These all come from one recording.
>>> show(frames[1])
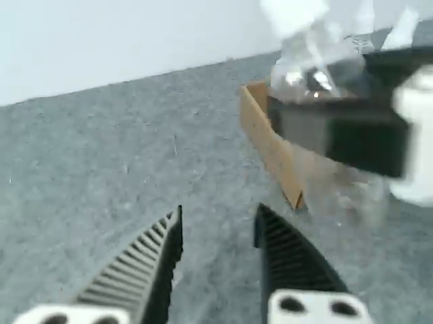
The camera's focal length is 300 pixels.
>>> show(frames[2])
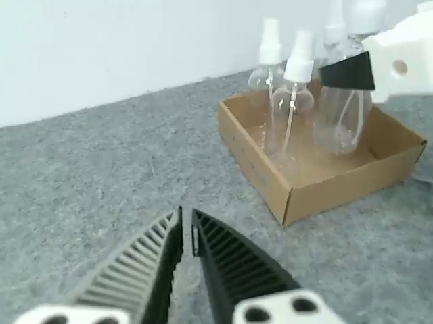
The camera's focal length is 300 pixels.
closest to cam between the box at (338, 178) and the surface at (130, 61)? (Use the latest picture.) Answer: the box at (338, 178)
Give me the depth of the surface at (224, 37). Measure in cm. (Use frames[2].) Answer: approximately 50 cm
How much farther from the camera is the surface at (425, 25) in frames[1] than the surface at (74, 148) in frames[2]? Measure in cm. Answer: 18 cm
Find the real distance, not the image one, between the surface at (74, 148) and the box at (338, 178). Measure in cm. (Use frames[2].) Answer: approximately 30 cm
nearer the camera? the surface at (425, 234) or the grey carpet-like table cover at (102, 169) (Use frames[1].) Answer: the surface at (425, 234)
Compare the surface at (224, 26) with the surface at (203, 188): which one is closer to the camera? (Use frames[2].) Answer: the surface at (203, 188)
